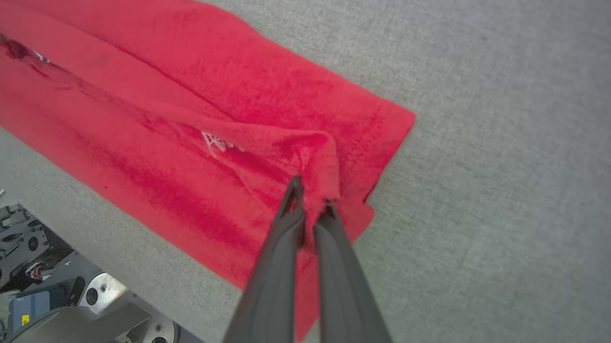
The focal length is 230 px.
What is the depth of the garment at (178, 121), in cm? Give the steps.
True size ≈ 13.4 cm
Opposite edges: (128, 212), (237, 17)
Apparent size = √((237 - 128)² + (212 - 17)²) = 223 px
Depth = focal length · true size / apparent size = 230 · 13.4 / 223 = 13.8 cm
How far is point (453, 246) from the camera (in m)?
0.116
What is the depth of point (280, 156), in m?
0.120
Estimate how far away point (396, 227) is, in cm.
12.0
